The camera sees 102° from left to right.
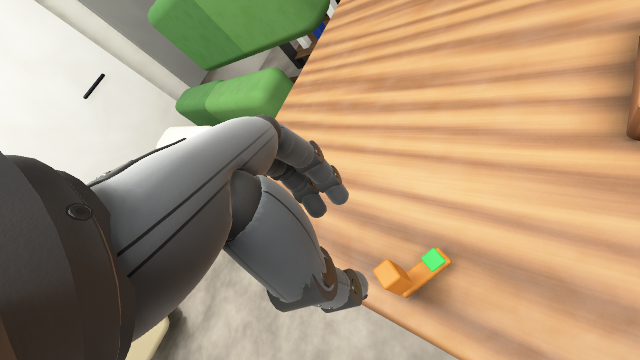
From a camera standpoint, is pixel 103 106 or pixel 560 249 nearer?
pixel 560 249

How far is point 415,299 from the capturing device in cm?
27.1

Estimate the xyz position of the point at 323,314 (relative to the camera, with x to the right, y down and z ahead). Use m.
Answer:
(0.016, 0.601, 1.170)

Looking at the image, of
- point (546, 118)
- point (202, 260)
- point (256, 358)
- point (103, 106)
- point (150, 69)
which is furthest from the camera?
point (150, 69)

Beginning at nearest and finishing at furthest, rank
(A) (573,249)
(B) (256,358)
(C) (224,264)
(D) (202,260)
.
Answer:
(D) (202,260) → (A) (573,249) → (B) (256,358) → (C) (224,264)

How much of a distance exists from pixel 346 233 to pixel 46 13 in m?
2.708

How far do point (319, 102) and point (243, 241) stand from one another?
1.656 ft

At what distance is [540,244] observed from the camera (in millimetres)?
233

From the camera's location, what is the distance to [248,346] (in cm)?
132.5

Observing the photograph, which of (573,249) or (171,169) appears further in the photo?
(573,249)

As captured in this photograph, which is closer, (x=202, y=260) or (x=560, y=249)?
(x=202, y=260)

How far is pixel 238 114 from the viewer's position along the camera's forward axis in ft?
4.566

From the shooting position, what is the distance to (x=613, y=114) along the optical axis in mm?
247

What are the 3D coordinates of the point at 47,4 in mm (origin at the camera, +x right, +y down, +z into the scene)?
(-1949, -1255, 1872)

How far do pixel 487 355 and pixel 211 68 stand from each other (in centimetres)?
189.1

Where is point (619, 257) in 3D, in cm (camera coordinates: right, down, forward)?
(23.2, 6.0, 20.2)

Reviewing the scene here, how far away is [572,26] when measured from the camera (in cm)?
31.1

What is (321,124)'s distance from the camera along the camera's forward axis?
51.3cm

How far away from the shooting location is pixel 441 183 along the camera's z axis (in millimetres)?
314

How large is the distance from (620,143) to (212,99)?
1.589 meters

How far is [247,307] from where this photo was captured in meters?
1.453

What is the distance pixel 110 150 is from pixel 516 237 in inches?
106.98

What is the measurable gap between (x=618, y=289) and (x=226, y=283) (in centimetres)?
176.1
